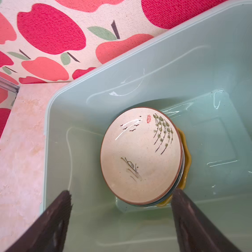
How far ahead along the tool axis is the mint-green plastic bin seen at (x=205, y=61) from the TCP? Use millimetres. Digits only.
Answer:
204
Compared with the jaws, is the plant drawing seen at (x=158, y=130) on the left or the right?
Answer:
right
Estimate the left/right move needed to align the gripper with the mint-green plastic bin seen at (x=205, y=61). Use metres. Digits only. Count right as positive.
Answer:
0.15
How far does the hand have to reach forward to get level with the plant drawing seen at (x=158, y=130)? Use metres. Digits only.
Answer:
0.20
